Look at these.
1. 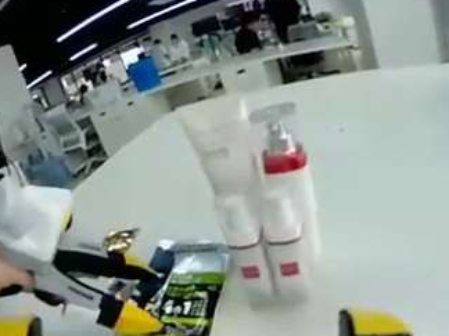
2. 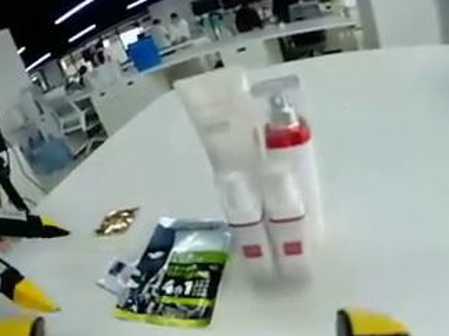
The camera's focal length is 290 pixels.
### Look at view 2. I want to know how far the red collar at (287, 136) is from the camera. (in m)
0.22

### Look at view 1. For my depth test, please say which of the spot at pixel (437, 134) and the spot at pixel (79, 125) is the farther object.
spot at pixel (79, 125)

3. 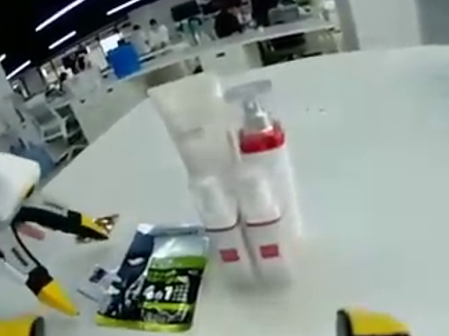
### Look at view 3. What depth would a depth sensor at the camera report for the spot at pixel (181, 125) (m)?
0.24

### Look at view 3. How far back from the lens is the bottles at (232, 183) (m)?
0.21

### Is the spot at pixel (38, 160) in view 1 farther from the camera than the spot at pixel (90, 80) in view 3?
yes

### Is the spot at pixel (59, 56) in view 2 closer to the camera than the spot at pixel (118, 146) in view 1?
no

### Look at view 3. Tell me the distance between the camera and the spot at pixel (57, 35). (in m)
4.59

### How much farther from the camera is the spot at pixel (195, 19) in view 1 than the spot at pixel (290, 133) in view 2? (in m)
4.97

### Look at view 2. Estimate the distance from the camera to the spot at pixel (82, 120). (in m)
3.20

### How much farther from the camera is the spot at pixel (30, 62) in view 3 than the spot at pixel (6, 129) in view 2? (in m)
1.00

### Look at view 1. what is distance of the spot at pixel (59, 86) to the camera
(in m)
4.91

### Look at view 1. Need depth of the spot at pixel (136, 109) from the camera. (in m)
2.80

